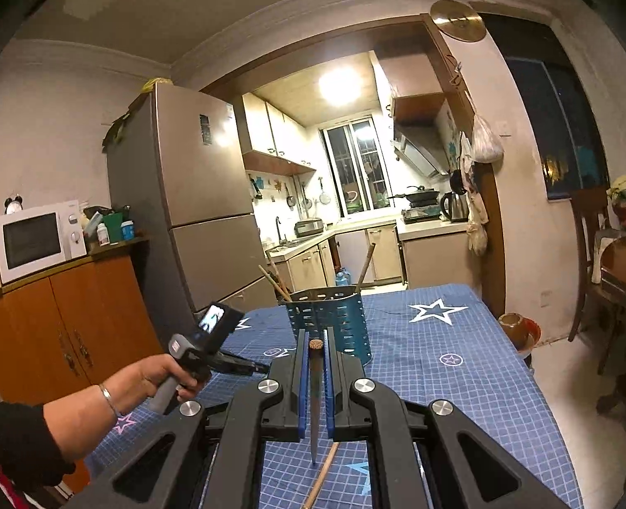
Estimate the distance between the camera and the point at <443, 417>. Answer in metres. 0.054
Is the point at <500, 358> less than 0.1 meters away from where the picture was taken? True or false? false
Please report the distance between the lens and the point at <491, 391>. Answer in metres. 0.258
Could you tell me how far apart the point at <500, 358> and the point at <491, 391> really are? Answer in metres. 0.085
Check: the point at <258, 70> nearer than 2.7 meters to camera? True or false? true
